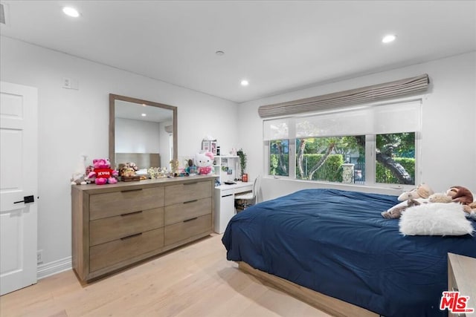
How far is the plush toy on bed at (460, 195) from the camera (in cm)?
168.3
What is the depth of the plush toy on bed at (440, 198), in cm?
168.8
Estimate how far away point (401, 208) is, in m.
1.80
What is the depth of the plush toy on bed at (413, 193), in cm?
202.5
